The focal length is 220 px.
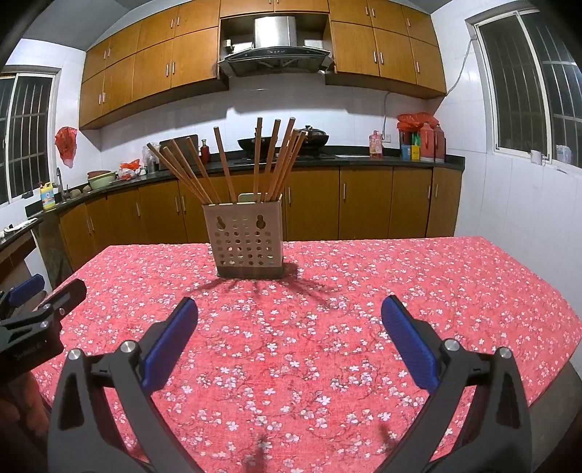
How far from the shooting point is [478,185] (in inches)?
50.71

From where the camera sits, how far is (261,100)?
172.4 centimetres

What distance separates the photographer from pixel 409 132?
174.2 cm

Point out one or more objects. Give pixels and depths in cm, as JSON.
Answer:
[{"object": "holder run wooden cabinets", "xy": [364, 204], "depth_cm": 154.0}]

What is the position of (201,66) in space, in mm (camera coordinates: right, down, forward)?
(-687, -1327, 1257)

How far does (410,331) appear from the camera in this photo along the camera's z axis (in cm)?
7.8

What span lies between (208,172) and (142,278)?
1.160 m

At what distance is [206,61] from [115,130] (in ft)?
4.436

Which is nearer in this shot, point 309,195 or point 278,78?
point 309,195

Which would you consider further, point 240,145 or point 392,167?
point 240,145

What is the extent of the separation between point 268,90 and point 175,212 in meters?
1.327

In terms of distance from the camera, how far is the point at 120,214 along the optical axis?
57.28 inches

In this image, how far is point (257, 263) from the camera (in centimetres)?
39.2

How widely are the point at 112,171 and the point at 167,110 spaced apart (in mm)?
943

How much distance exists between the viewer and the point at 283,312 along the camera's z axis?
313 mm

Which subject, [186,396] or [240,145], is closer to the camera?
[186,396]

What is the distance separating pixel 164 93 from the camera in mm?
1366

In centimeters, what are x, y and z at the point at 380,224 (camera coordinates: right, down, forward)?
(68.8, -9.9, 160.5)
